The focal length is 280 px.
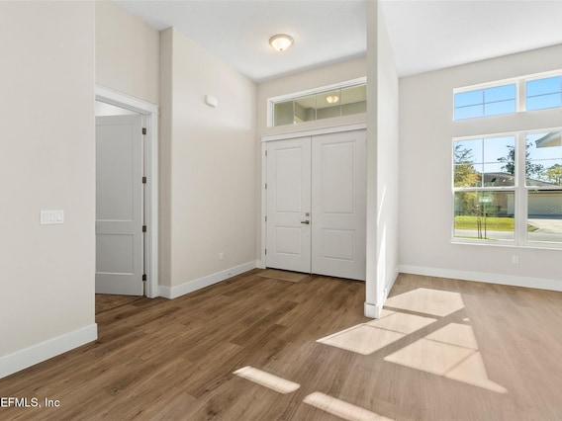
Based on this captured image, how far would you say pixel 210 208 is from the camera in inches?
167

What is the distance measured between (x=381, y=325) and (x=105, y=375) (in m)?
2.47

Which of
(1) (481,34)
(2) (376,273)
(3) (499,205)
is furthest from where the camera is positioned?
(3) (499,205)

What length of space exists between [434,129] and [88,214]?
5.12m

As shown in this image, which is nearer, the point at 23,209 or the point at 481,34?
the point at 23,209

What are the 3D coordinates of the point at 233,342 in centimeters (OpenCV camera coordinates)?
(-44, 119, 250)

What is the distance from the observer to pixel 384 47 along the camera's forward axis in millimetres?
3437

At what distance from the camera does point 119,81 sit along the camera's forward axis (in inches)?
125

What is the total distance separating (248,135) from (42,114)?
3.31 m

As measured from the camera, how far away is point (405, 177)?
5.06m

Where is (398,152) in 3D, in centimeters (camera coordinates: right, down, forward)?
(204, -101, 500)

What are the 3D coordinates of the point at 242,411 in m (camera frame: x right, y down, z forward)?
(-0.23, 1.20, 1.66)

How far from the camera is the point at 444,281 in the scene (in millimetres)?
4580

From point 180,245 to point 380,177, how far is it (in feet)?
8.76

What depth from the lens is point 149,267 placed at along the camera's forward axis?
3.61m

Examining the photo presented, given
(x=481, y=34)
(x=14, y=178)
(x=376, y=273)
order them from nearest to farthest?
1. (x=14, y=178)
2. (x=376, y=273)
3. (x=481, y=34)

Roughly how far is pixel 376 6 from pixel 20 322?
432 centimetres

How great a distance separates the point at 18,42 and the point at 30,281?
1.79m

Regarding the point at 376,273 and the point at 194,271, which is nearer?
the point at 376,273

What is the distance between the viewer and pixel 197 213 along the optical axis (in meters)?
4.00

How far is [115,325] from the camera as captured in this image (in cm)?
277

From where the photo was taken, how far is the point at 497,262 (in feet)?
14.8

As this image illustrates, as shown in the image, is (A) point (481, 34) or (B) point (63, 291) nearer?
(B) point (63, 291)
